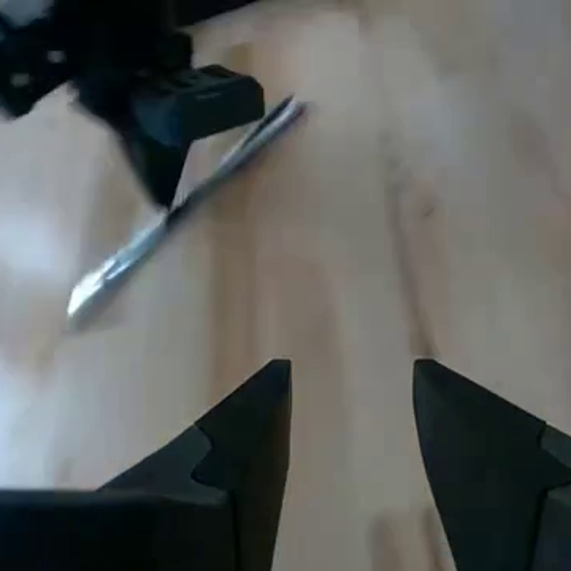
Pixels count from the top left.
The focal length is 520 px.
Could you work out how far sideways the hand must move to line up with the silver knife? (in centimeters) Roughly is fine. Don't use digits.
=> left by ten centimetres
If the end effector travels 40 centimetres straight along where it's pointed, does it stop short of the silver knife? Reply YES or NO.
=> NO
